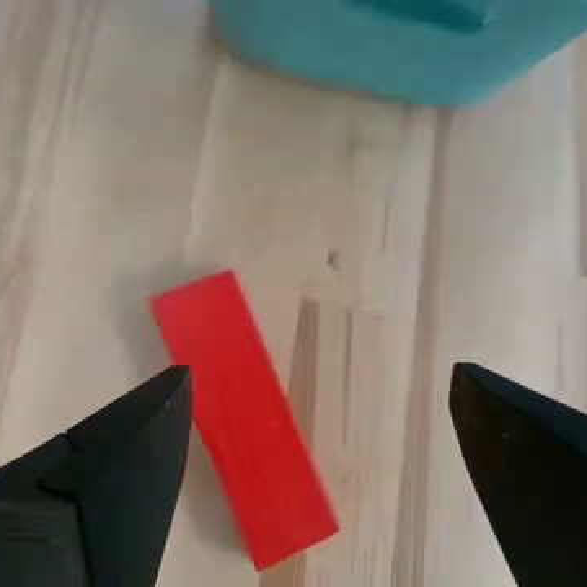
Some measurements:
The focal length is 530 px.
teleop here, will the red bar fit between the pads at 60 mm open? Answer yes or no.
Yes.
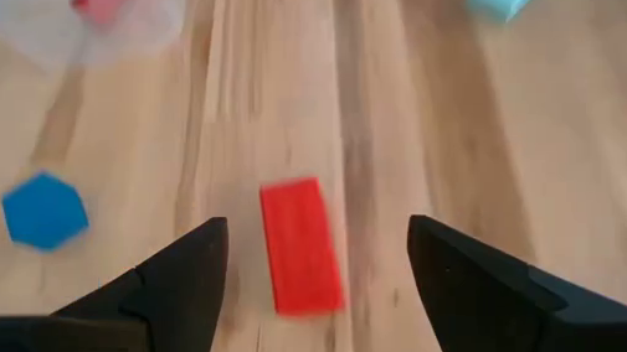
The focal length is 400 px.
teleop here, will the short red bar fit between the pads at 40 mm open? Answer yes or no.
Yes.
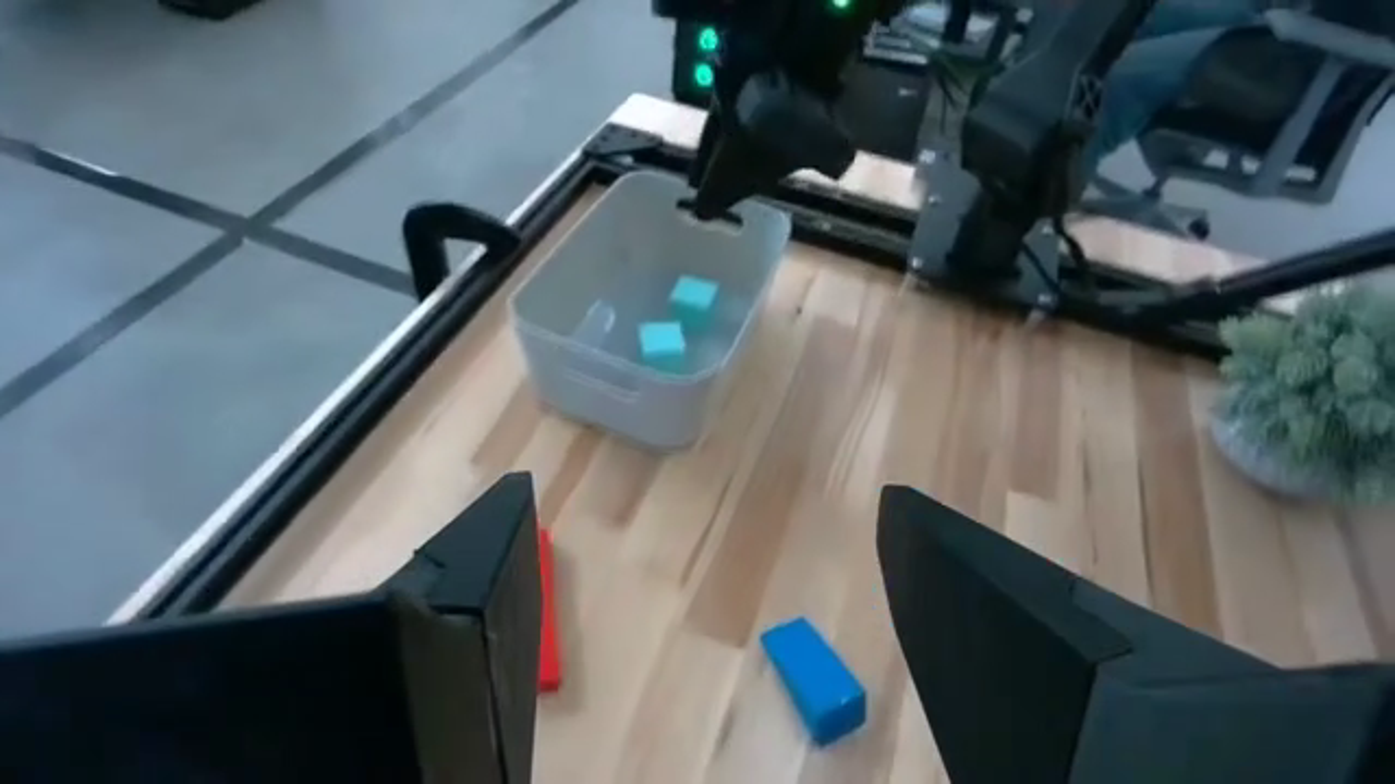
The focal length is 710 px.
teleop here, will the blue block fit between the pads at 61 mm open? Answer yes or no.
Yes.
